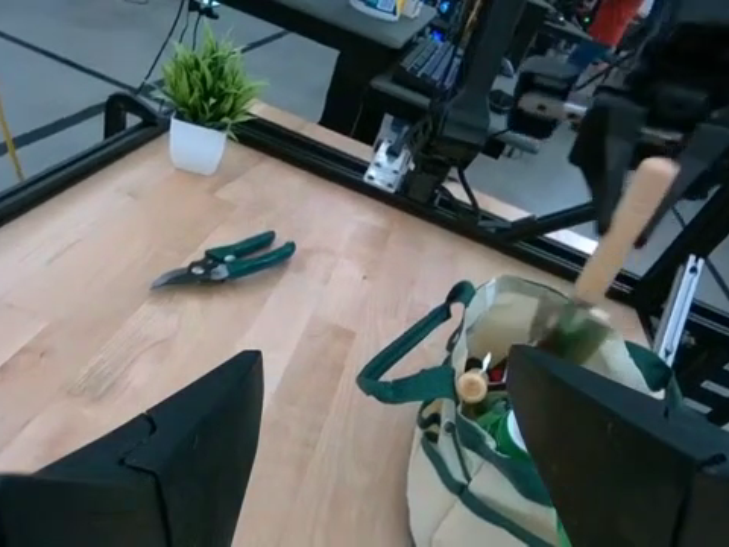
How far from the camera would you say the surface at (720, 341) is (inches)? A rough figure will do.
Depth: 29 in.
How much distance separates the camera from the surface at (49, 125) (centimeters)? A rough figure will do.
The camera is 231 cm from the surface at (49, 125).
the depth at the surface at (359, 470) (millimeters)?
The camera is 383 mm from the surface at (359, 470).
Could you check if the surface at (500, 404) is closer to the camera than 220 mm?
no
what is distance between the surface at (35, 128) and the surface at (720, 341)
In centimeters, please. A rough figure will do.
The distance is about 270 cm.
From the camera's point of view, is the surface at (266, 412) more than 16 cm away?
yes
